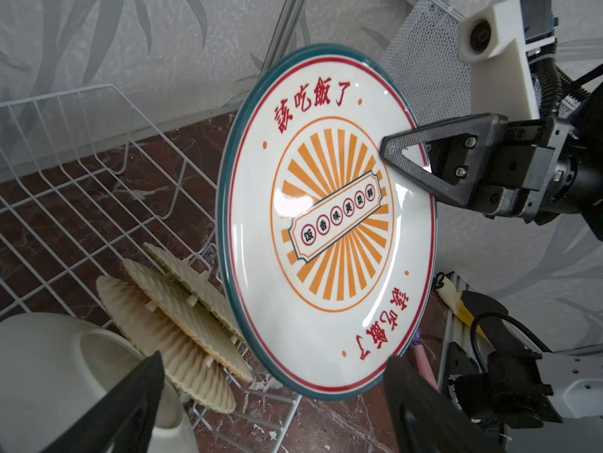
Question: Does the endmost white plate at (325, 222) lie closer than 60 millimetres to the tips of the claw?
Answer: No.

